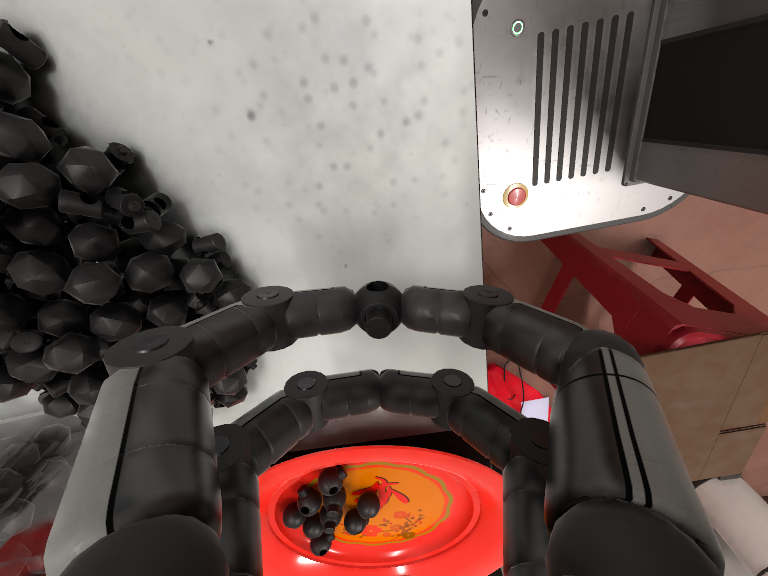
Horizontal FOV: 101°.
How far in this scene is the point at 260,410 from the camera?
10.4cm

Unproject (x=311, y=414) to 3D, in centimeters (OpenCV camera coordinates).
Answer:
(-2.5, 4.4, 11.0)

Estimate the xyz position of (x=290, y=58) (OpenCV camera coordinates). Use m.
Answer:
(-0.035, -0.087, 0.120)

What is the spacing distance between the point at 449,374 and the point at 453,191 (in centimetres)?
8.2

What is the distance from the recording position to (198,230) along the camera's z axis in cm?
15.1

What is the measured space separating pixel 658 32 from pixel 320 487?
741mm

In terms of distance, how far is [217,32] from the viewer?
0.115 meters

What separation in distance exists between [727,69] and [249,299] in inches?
24.46

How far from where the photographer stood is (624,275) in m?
0.654

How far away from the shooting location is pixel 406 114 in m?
0.130

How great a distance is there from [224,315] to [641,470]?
0.092 meters

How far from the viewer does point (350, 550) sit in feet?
1.013

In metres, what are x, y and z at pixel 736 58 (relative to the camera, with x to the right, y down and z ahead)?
(0.427, -0.278, 0.383)

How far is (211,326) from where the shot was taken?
8.2 centimetres

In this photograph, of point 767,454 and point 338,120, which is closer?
point 338,120

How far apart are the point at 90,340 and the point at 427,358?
0.531ft

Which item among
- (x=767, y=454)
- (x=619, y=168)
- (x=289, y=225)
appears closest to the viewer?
(x=289, y=225)

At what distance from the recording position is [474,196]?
14.7 cm

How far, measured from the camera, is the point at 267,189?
143mm

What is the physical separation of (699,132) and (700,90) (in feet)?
0.177

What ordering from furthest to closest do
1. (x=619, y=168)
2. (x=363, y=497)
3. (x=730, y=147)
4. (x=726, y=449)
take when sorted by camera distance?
(x=726, y=449) > (x=619, y=168) > (x=730, y=147) > (x=363, y=497)

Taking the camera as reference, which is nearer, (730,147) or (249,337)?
(249,337)

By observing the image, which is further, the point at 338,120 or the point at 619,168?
the point at 619,168
